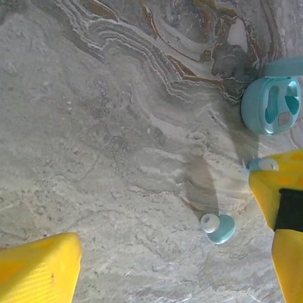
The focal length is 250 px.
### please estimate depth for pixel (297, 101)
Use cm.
17.8

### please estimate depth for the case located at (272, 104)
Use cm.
16.1

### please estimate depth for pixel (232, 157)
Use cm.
17.2

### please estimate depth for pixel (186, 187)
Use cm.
15.0

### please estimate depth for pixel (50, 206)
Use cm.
10.5

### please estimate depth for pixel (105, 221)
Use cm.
12.1

